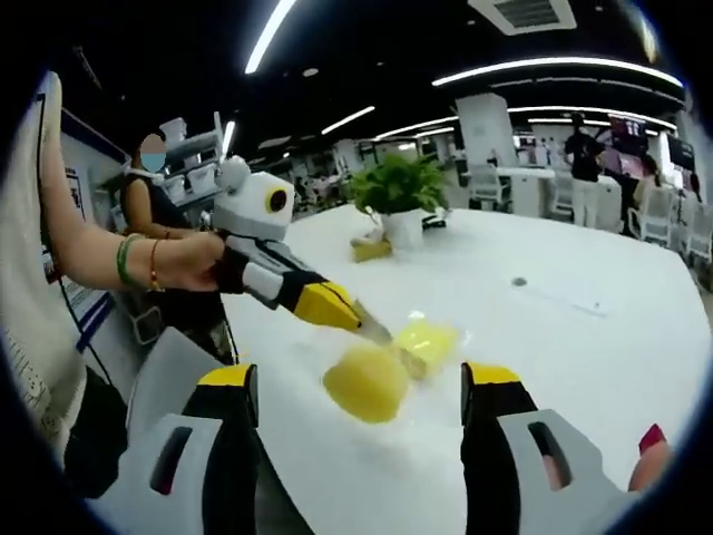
Which of the two, the surface at x=480, y=309 or the surface at x=248, y=237, is further from the camera? Answer in a sentence.
Answer: That's the surface at x=480, y=309.
By what amount is the surface at x=517, y=146 deeper than the bagged block near x=427, y=341? I need it in millimeters. Tell me briefly.
Answer: Something like 3826 millimetres.
Depth comparison between the surface at x=475, y=275 and the potted plant near x=398, y=195: which is farther? Answer in a sentence.
Answer: The potted plant near x=398, y=195 is the farther one.
What's the depth to the surface at x=248, y=180? I need it in millimeters. Tell me briefly.
Answer: Looks like 194 millimetres.
How far is the bagged block near x=427, y=341 from the potted plant near x=398, y=195? I need it in millimeters. Answer in a sentence.
Answer: My estimate is 498 millimetres.
What's the range from the camera to the surface at x=215, y=138? I need it in millimeters. Answer in a sentence.
Answer: I'd estimate 1863 millimetres.
